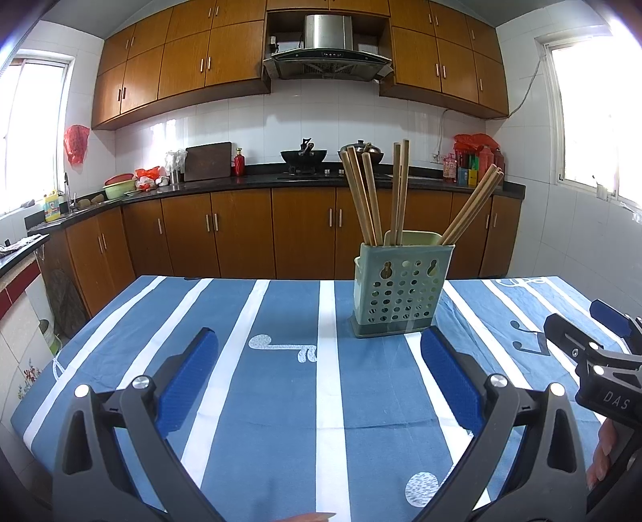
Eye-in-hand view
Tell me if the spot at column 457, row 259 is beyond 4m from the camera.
no

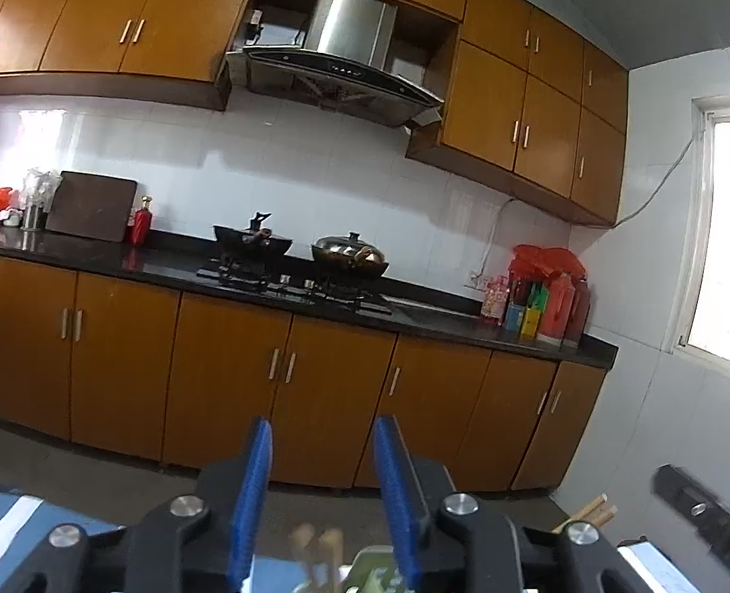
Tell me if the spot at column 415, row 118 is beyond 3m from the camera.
no

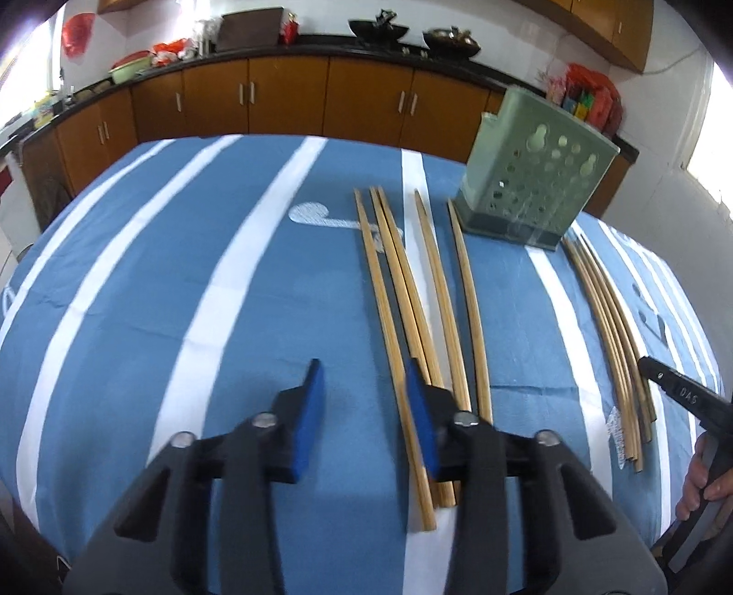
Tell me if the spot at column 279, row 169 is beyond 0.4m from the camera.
no

